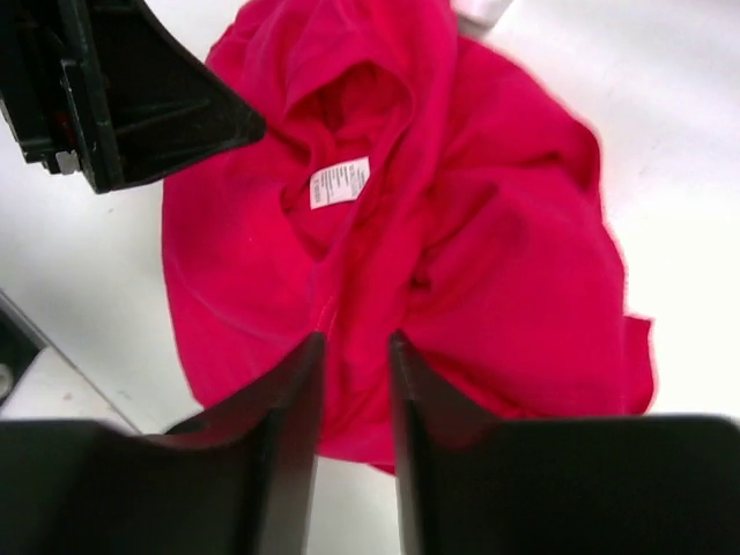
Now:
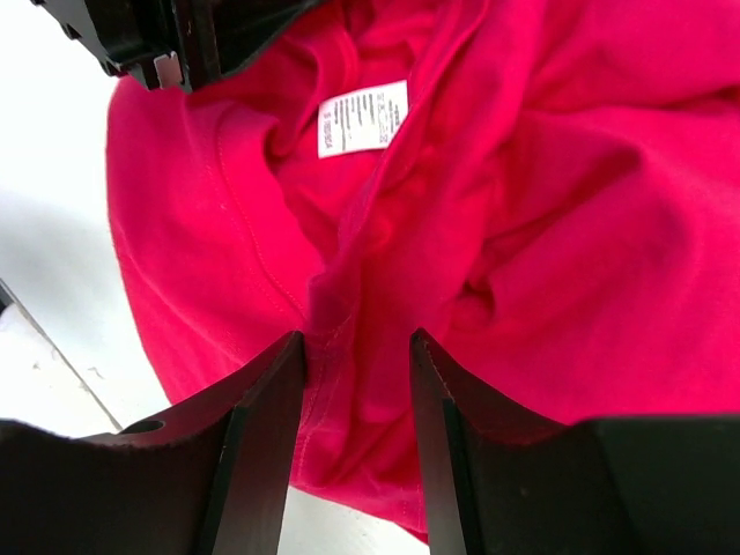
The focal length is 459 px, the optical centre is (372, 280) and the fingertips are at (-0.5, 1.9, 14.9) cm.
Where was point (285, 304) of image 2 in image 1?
[295, 298]
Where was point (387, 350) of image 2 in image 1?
[367, 321]
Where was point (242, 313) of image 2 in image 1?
[266, 306]
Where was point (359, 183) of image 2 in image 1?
[339, 222]
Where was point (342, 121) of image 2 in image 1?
[327, 185]
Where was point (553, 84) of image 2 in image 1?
[456, 155]
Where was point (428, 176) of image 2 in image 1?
[385, 213]
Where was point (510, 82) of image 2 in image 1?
[429, 155]
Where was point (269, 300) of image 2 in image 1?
[284, 296]
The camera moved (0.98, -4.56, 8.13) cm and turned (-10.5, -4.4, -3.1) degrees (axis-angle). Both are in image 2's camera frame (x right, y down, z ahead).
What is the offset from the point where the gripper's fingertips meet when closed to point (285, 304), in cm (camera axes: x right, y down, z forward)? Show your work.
In image 1: (295, 298)
Lens distortion: small
Corrected for the turn = (295, 298) rotated by (10.5, 4.4, 3.1) degrees = (332, 210)
Parallax in y = 210 - 304 = -94 px
Pixels from centre = 210 - 280 = -70 px
Depth = (focal length × move down - pixels from centre × move ahead) / parallax = (459 × (-4.56) - (-70) × 8.13) / (-94) = (-2093.04 - (-569.1)) / (-94) = -1523.94 / (-94) = 16.2 cm
Right of the camera = (x - centre x) × depth / focal length = (285 - 372) × 16.2 / 459 = -3.1 cm
Down from the camera = (y - centre y) × depth / focal length = (304 - 280) × 16.2 / 459 = 0.8 cm
Offset = (right, down, depth) - fingertips = (-3.1, 0.8, 16.2) - (-0.5, 1.9, 14.9) = (-2.6, -1.1, 1.3) cm
Is that point where the fingertips would close? no
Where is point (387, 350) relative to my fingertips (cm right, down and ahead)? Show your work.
In image 1: (367, 321)
Lens distortion: small
Corrected for the turn = (367, 321) rotated by (10.5, 4.4, 3.1) degrees = (402, 237)
Parallax in y = 237 - 350 = -113 px
Pixels from centre = 237 - 280 = -43 px
Depth = (focal length × move down - pixels from centre × move ahead) / parallax = (459 × (-4.56) - (-43) × 8.13) / (-113) = (-2093.04 - (-349.59)) / (-113) = -1743.45 / (-113) = 15.4 cm
Right of the camera = (x - centre x) × depth / focal length = (387 - 372) × 15.4 / 459 = 0.5 cm
Down from the camera = (y - centre y) × depth / focal length = (350 - 280) × 15.4 / 459 = 2.3 cm
Offset = (right, down, depth) - fingertips = (0.5, 2.3, 15.4) - (-0.5, 1.9, 14.9) = (1.0, 0.4, 0.5) cm
Is that point where the fingertips would close? yes
